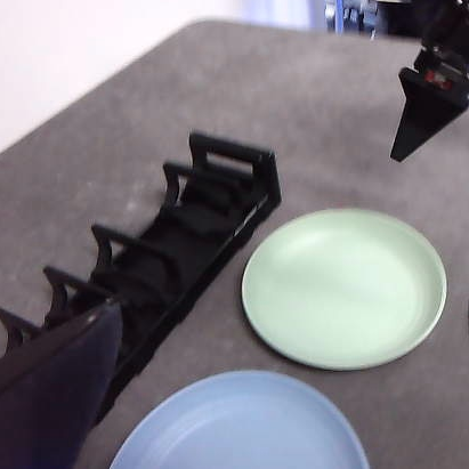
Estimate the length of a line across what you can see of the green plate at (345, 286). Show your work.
Actual size: about 20.3 cm
Edges: (242, 289), (445, 289)
Apparent size = 445 - 242 = 203 px
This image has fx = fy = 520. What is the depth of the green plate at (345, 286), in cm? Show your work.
Depth = focal length * actual size / apparent size = 520 * 20.3 / 203 = 52.0 cm
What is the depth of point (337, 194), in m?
0.64
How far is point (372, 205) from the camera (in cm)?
62.0
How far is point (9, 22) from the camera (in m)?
0.76
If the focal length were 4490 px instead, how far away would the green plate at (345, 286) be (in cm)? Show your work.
Depth = focal length * actual size / apparent size = 4490 * 20.3 / 203 = 449.0 cm
